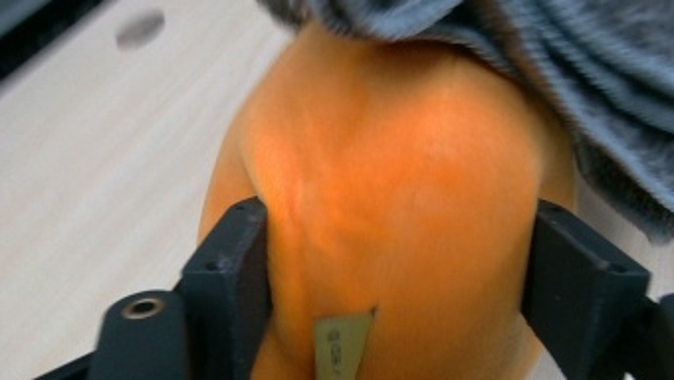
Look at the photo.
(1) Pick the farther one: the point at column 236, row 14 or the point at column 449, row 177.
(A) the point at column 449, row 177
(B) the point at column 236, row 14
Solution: (B) the point at column 236, row 14
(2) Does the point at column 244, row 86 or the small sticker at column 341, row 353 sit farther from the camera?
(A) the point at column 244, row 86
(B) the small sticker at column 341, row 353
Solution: (A) the point at column 244, row 86
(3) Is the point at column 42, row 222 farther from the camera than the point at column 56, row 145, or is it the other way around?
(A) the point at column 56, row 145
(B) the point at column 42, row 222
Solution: (A) the point at column 56, row 145
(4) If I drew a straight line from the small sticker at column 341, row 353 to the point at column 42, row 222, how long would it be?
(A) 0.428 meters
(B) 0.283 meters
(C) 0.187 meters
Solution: (B) 0.283 meters
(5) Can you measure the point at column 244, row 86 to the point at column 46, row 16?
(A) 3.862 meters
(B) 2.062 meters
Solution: (B) 2.062 meters
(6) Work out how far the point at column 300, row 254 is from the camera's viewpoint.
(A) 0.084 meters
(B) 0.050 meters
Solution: (A) 0.084 meters
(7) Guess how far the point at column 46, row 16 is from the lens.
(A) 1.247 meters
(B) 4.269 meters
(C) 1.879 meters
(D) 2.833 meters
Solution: (C) 1.879 meters
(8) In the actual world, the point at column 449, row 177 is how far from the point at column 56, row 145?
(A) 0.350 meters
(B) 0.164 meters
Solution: (A) 0.350 meters
